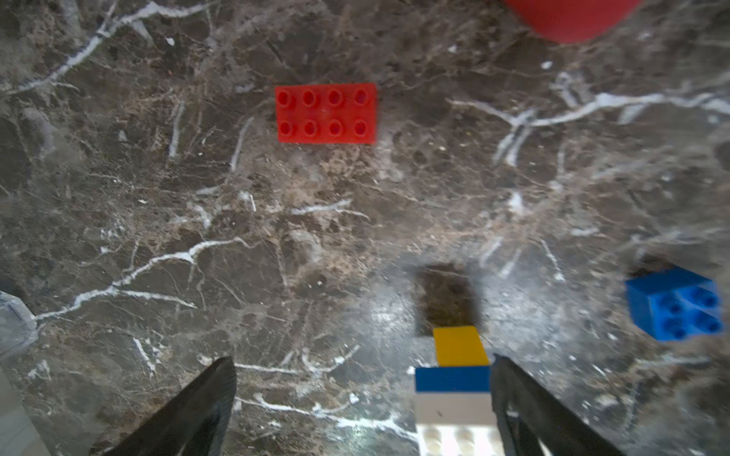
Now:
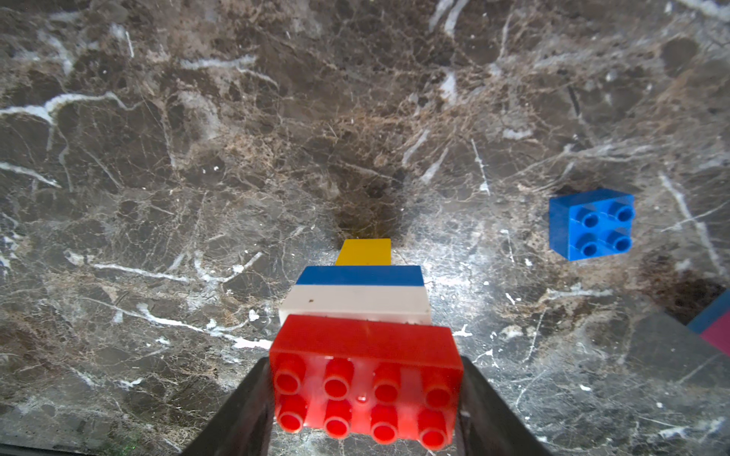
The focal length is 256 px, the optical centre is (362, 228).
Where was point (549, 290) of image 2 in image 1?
[638, 360]
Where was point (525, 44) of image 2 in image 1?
[581, 163]
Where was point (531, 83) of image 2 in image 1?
[591, 191]
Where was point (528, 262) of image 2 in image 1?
[612, 337]
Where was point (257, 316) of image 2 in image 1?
[357, 398]
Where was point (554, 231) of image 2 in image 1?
[635, 309]
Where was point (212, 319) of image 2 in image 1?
[317, 403]
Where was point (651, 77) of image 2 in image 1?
[708, 173]
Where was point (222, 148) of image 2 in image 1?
[324, 267]
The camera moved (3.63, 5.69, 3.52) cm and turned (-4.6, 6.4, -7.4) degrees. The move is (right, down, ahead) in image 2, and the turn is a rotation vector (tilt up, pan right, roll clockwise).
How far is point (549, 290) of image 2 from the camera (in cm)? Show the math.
Same point in image 1: (638, 360)
Lens distortion: small, but non-square pixels can throw off triangulation
Depth by eye: about 17.6 cm
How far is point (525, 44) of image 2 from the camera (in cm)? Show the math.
Same point in image 1: (581, 163)
Lens distortion: small, but non-square pixels can throw off triangulation
Depth by eye: about 13.5 cm
